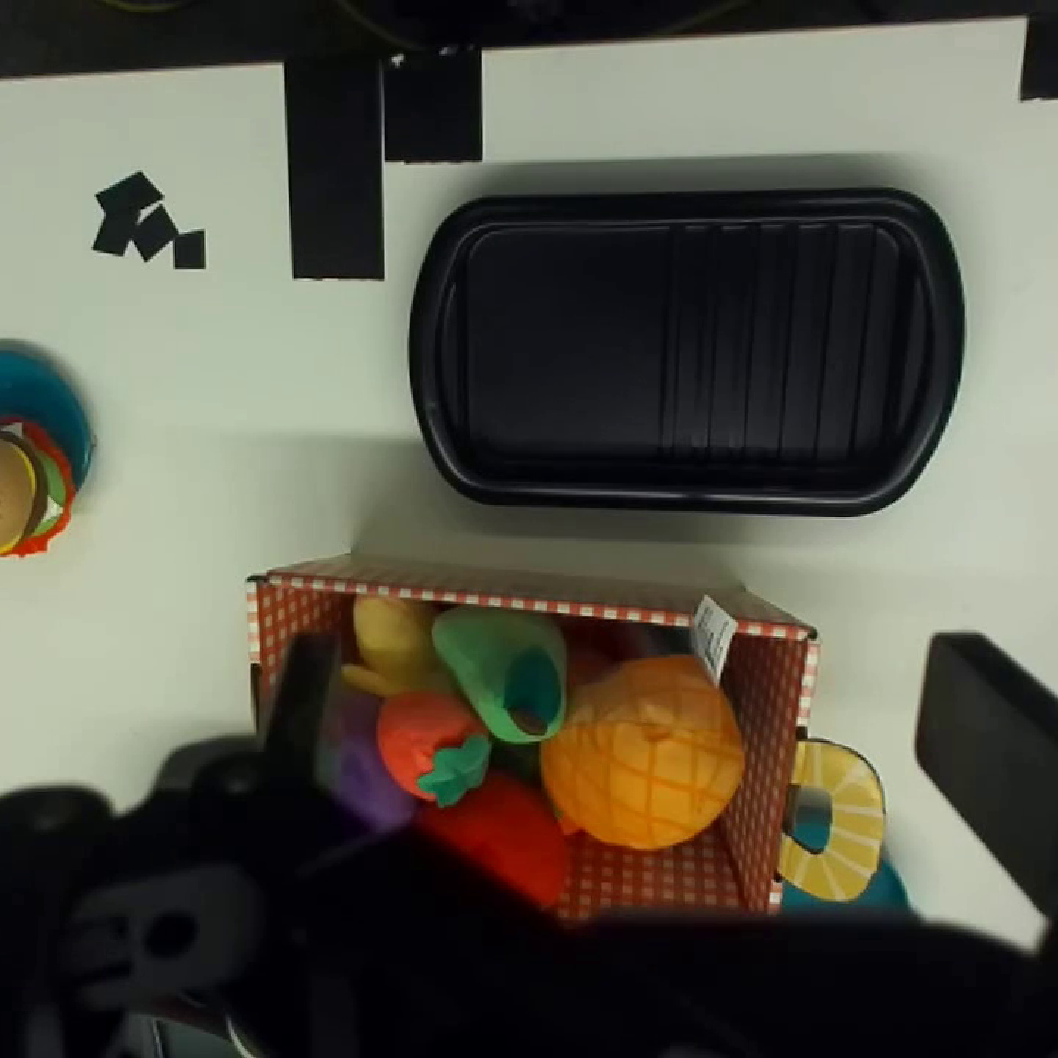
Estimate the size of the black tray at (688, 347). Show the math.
Real size ≈ 25.9 cm
Opposite edges: (410, 352), (960, 352)
Apparent size = 960 - 410 = 550 px
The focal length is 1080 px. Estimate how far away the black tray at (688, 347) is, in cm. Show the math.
Depth = focal length · real size / apparent size = 1080 · 25.9 / 550 = 50.9 cm
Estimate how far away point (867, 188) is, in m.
0.488
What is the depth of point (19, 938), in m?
0.091
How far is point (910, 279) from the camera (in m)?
0.500
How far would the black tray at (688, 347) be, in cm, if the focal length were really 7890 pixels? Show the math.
Depth = focal length · real size / apparent size = 7890 · 25.9 / 550 = 371.5 cm
